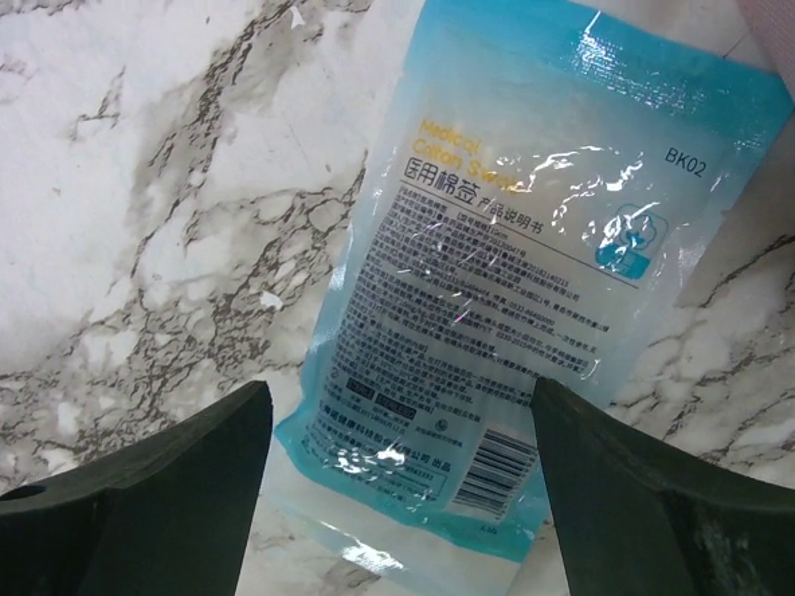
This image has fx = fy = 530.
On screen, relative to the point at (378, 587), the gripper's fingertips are higher.
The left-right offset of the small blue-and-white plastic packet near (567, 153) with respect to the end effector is 4.6 centimeters right.
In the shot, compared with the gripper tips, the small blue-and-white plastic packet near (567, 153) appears higher.
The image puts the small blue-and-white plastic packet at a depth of 14.2 centimeters.
